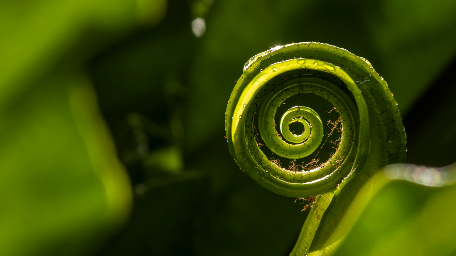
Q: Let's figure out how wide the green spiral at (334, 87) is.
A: Around 3.5 cm, I'd say.
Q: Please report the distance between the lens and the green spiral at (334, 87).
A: About 7.0 cm from the camera.
